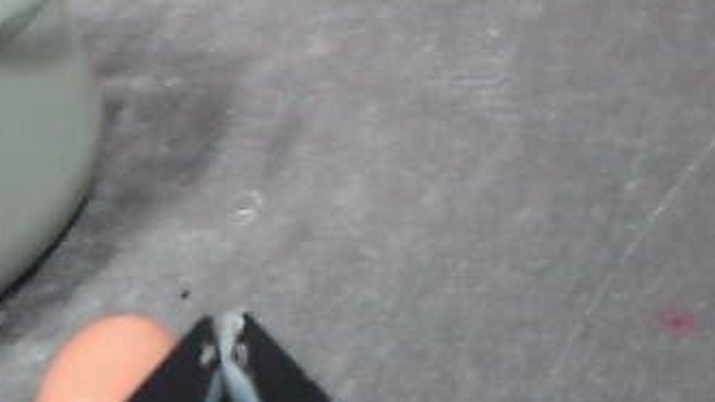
Find: distance between gripper tips and the egg at (115, 351).
A) 8.1 centimeters
B) 14.6 centimeters
C) 4.5 centimeters
D) 2.5 centimeters
Answer: B
